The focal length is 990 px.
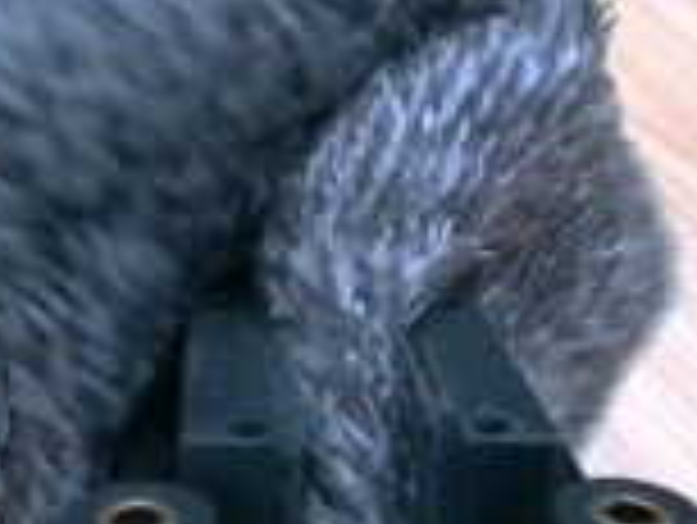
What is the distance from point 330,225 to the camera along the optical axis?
3.56 inches

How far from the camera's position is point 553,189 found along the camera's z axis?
0.101m

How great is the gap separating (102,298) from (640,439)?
17.7cm

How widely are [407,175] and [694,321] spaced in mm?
190

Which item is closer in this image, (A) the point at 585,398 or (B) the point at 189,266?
(B) the point at 189,266

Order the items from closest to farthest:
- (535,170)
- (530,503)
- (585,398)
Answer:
(530,503), (535,170), (585,398)

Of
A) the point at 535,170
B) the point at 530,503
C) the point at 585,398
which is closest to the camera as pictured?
the point at 530,503

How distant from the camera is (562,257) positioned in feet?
0.354

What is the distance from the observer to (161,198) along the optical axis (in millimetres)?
87

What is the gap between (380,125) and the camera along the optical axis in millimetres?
92

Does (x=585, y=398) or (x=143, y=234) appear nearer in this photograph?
(x=143, y=234)

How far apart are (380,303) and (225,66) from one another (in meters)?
0.025

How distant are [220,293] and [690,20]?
0.301 meters

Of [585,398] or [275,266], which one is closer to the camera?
[275,266]

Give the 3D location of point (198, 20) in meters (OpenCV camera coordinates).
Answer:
(-0.013, -0.021, 0.086)

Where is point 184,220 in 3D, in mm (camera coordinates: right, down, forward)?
(-15, -4, 88)

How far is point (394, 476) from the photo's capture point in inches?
3.27

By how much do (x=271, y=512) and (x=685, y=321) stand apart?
0.680 feet

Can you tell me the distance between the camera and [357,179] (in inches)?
3.59

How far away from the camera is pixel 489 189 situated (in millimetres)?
96

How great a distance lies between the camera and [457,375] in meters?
0.084

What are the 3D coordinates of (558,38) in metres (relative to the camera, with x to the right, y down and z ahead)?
(0.020, -0.021, 0.097)

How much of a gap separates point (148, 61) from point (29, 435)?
0.034m
